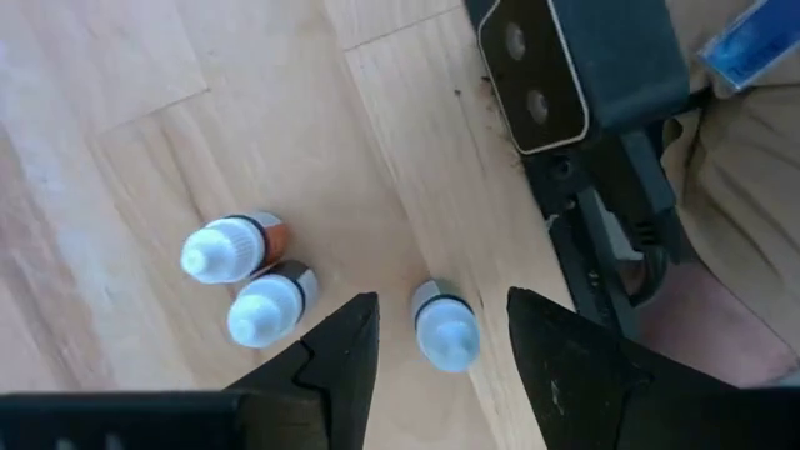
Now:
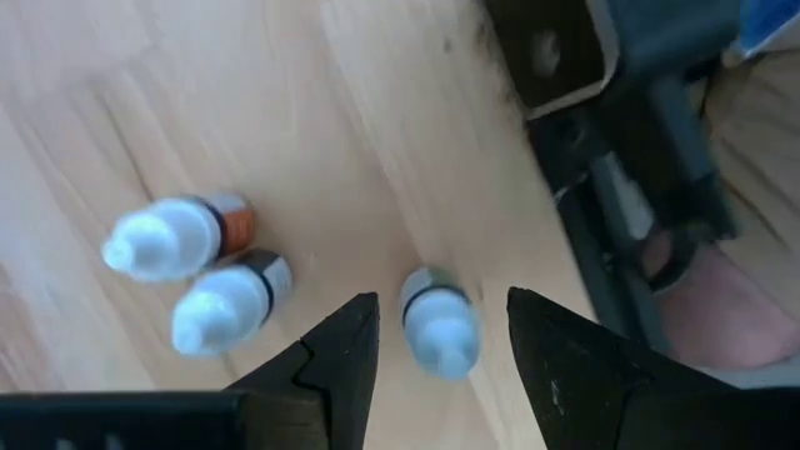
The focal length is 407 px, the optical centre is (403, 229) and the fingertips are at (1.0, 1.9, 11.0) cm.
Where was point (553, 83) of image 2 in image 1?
[541, 132]
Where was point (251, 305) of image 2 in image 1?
[290, 306]
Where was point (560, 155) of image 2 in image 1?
[552, 186]
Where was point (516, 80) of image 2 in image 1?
[512, 126]
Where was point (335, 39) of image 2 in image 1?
[361, 83]
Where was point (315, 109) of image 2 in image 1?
[342, 142]
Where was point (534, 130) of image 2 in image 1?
[529, 165]
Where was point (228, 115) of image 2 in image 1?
[269, 146]
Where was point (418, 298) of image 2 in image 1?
[427, 306]
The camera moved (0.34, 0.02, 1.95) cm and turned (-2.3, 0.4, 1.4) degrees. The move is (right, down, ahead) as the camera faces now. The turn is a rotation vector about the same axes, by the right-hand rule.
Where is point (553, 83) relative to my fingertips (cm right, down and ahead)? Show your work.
Match in image 1: (541, 132)
Lens distortion: small, but the parallax is too slight for a reliable depth
Depth by eye ≈ 9.0 cm
Right of the camera = (x - centre x) × depth / focal length = (553 - 403) × 9.0 / 407 = 3.3 cm
Down from the camera = (y - centre y) × depth / focal length = (83 - 229) × 9.0 / 407 = -3.2 cm
Offset = (right, down, depth) - fingertips = (3.3, -3.2, 9.0) - (1.0, 1.9, 11.0) = (2.3, -5.1, -2.0) cm
If I closed now, would that point be between the fingertips? no
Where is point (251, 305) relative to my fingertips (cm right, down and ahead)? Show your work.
Match in image 1: (290, 306)
Lens distortion: small
Without the rotation = (290, 306) rotated by (2.3, -0.4, -1.4) degrees = (289, 292)
Shift in x = 289 - 251 = 38 px
Pixels from centre = 289 - 403 = -114 px
Depth = (focal length × move right - pixels from centre × move ahead) / shift = (407 × 0.34 - (-114) × 1.95) / 38 = (138.38 - (-222.3)) / 38 = 360.68 / 38 = 9.5 cm
Right of the camera = (x - centre x) × depth / focal length = (251 - 403) × 9.5 / 407 = -3.5 cm
Down from the camera = (y - centre y) × depth / focal length = (305 - 229) × 9.5 / 407 = 1.8 cm
Offset = (right, down, depth) - fingertips = (-3.5, 1.8, 9.5) - (1.0, 1.9, 11.0) = (-4.5, -0.1, -1.5) cm
If I closed now, would that point be between the fingertips? maybe
